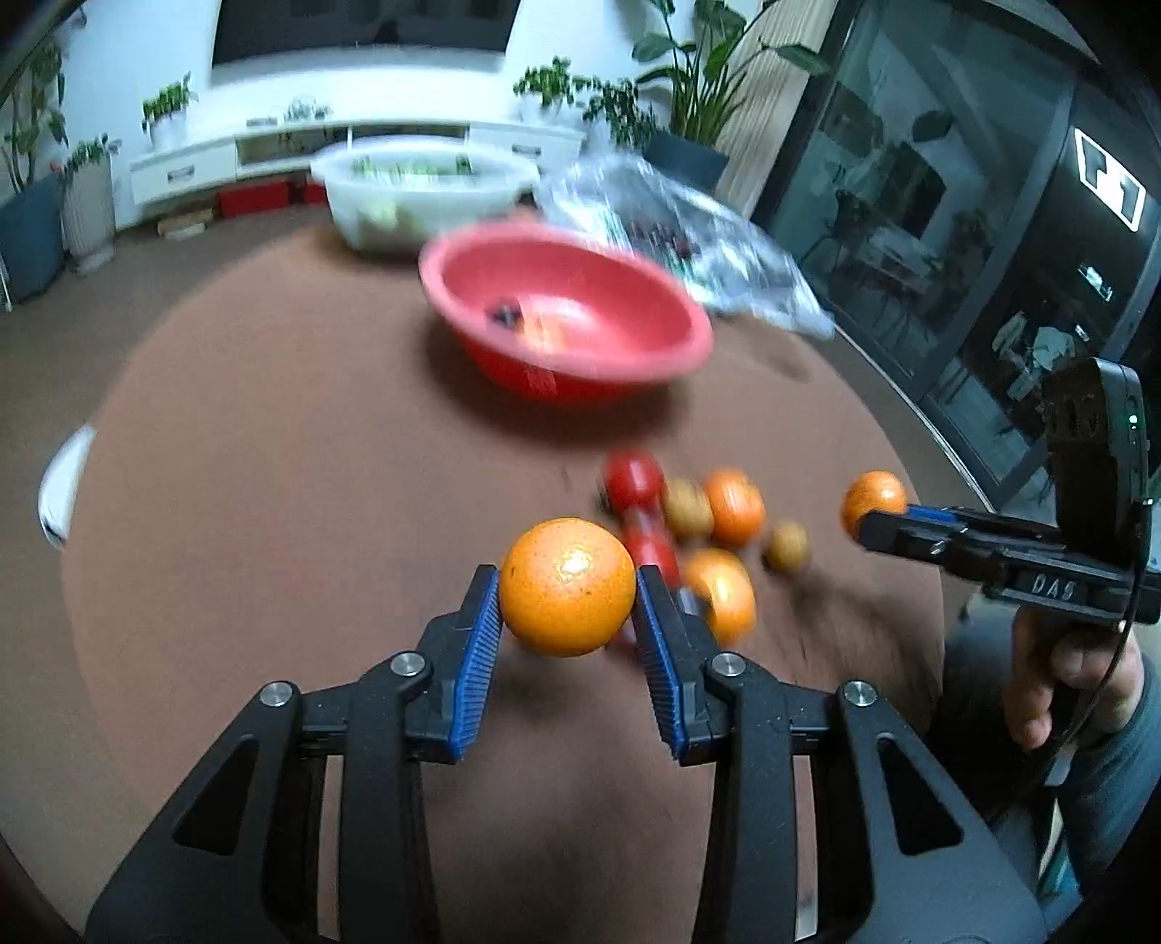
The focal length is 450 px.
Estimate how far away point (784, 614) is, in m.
0.214
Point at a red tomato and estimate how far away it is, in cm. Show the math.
Location: (635, 480)
Edge pixels: (604, 487), (661, 471)
Size in the image = √((661 - 604)² + (487 - 471)²) = 59 px
Real size ≈ 3.0 cm
Distance from the camera = focal length × real size / size in the image = 450 × 3.0 / 59 = 22.9 cm
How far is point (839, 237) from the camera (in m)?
2.052
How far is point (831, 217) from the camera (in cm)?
205.4
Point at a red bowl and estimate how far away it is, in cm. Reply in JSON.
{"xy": [618, 326], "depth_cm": 34.5}
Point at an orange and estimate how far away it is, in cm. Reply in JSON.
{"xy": [566, 575], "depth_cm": 10.2}
